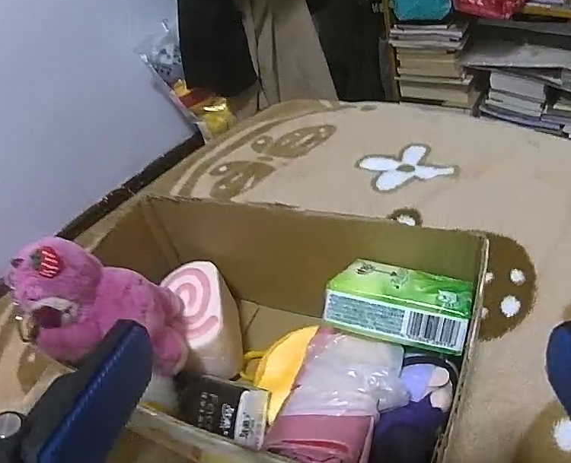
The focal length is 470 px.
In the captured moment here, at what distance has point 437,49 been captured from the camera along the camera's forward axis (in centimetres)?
105.7

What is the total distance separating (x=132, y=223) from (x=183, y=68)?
0.970m

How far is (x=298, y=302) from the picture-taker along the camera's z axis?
0.350 metres

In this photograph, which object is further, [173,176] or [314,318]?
[173,176]

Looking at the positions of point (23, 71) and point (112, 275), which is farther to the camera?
point (23, 71)

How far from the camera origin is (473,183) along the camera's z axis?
1.437 ft

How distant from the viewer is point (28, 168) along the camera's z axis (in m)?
1.111

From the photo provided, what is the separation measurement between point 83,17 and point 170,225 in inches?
39.84

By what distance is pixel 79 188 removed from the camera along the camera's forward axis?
1252 millimetres

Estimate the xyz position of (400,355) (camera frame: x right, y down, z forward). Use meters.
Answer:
(0.059, 0.066, 0.235)

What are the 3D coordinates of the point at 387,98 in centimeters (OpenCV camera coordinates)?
(28.3, -37.6, 126.6)

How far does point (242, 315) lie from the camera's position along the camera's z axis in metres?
0.371

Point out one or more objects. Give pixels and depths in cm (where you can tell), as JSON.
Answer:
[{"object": "open cardboard box", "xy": [306, 233], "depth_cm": 29.2}, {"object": "pink swirl cushion", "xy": [199, 305], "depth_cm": 31.7}, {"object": "green tissue pack", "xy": [397, 299], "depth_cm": 23.0}, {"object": "yellow soft toy", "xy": [288, 354]}, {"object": "pink plush bear", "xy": [85, 305], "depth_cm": 24.4}, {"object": "dark tissue pack", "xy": [225, 404], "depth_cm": 26.6}]

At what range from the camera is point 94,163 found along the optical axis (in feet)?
4.127

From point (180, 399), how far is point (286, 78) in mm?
1085

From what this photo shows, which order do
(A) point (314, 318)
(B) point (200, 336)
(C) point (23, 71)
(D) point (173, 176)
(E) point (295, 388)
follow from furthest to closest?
(C) point (23, 71) > (D) point (173, 176) > (A) point (314, 318) > (B) point (200, 336) > (E) point (295, 388)

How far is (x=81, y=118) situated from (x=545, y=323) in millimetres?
1216

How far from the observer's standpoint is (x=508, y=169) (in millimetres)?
444
